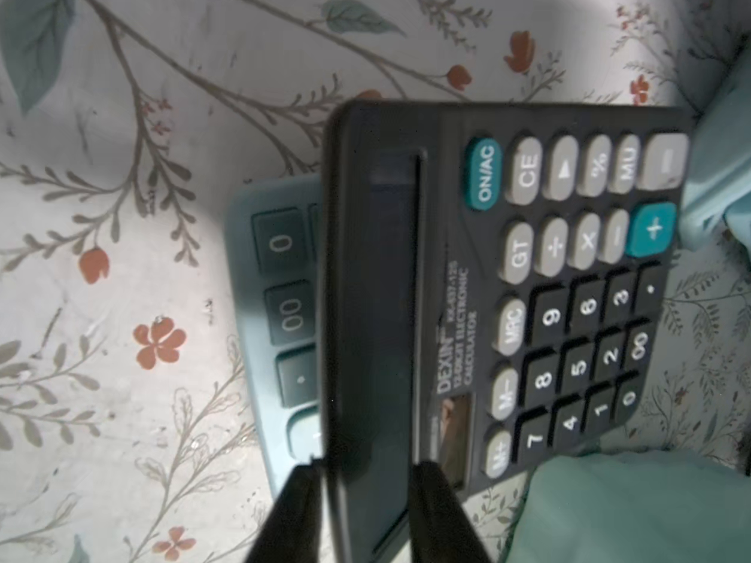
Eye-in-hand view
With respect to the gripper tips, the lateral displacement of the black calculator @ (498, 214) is 1.5 inches right.
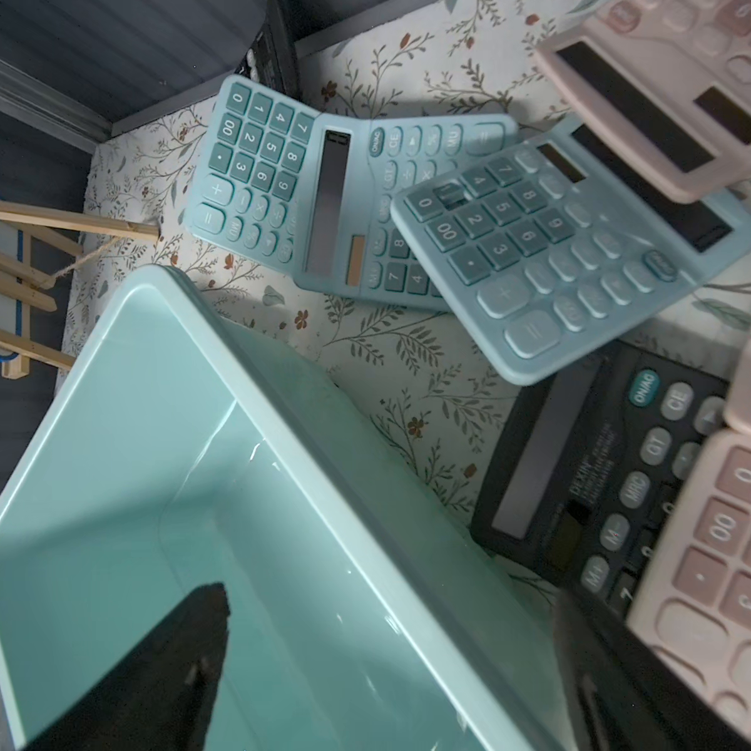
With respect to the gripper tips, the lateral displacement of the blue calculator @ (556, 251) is 3.0 inches right.
